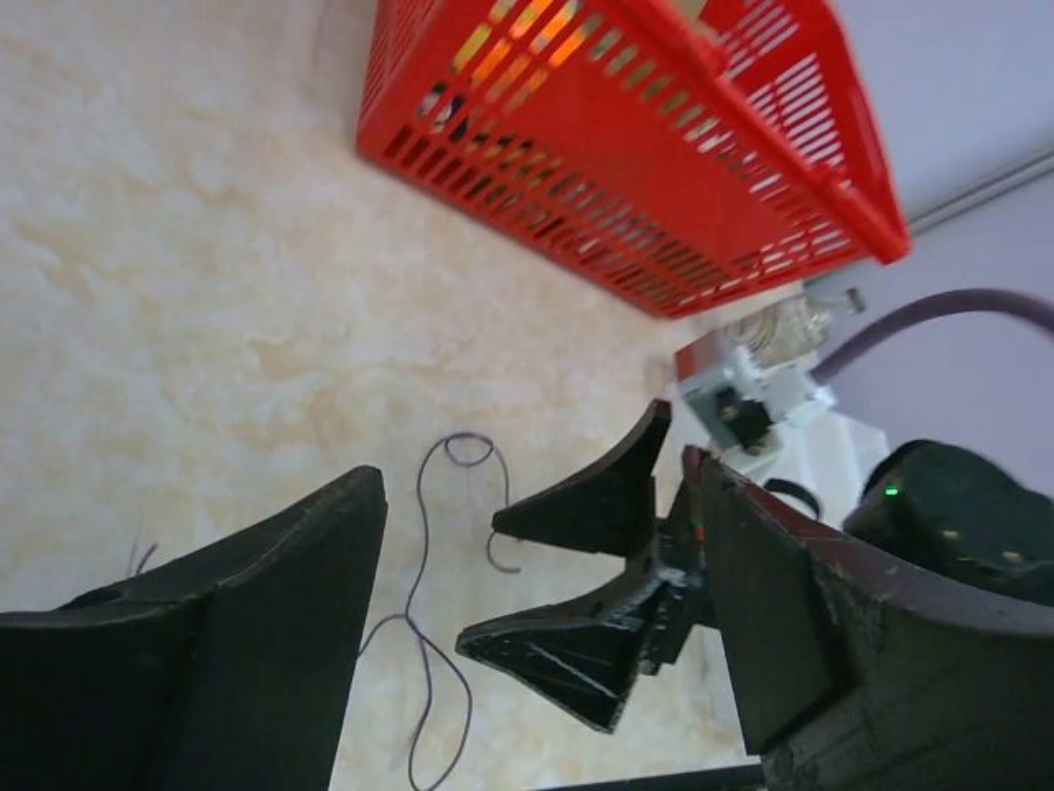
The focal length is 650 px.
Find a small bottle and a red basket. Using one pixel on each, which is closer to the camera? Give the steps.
Small bottle: at (784, 330), depth ≈ 68.0 cm
Red basket: at (697, 165), depth ≈ 46.6 cm
Depths: 46.6 < 68.0
Answer: red basket
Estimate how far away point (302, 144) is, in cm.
45.6
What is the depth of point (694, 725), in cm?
53.0
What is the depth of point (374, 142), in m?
0.463
